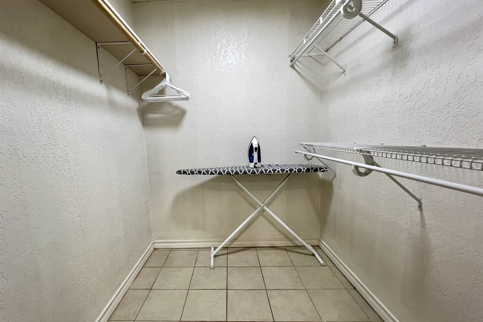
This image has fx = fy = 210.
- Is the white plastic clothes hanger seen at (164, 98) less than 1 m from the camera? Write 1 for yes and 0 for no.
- 0
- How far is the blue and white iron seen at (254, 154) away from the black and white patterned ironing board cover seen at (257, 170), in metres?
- 0.217 m
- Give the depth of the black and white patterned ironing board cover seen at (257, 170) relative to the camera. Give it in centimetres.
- 181.0 cm
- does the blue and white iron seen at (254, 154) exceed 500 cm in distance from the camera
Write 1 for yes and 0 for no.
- 0
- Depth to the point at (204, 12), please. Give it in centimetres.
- 201.0 cm
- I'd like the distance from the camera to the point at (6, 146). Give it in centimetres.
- 99.0 cm
